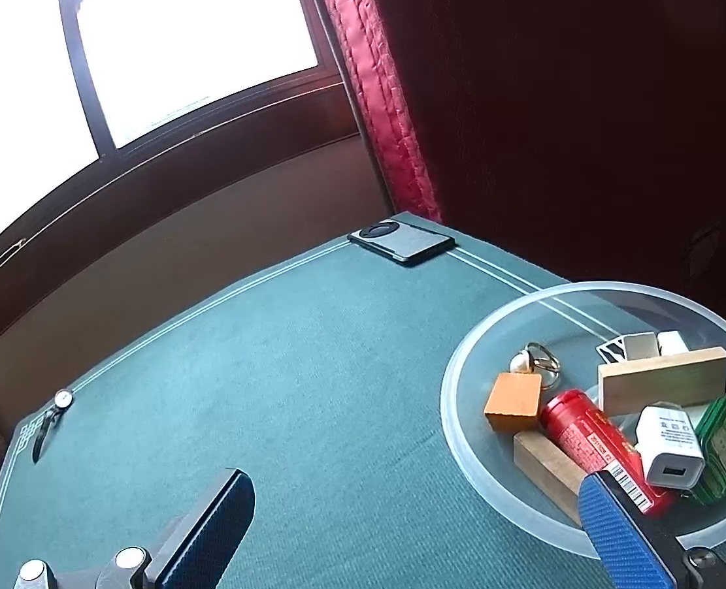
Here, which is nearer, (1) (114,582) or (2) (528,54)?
(1) (114,582)

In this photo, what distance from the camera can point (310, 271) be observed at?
21.11 inches

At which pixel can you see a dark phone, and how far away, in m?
(404, 241), 0.514 m

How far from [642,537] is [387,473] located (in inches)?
7.43

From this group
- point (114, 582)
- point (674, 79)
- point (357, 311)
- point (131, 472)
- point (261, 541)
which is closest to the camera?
point (114, 582)

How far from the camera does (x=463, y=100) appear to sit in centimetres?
50.8

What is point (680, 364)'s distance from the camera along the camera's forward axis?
0.585 ft

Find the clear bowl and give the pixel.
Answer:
[466, 436]

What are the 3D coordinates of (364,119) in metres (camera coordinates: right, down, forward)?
(-0.005, -0.300, 0.645)

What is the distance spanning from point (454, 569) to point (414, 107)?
518 mm

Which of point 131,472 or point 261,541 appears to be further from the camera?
point 131,472

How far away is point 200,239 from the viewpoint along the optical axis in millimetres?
693

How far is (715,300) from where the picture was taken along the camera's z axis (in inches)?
40.62

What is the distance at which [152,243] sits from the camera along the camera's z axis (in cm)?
66.3

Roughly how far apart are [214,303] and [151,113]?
1.610 ft

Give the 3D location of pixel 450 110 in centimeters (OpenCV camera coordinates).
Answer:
(11.2, -25.8, 50.9)

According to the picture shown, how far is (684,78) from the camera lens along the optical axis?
26.58 inches

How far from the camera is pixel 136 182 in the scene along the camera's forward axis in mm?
624

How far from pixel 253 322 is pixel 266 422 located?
0.172m

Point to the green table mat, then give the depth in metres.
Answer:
[296,410], 0.306 metres
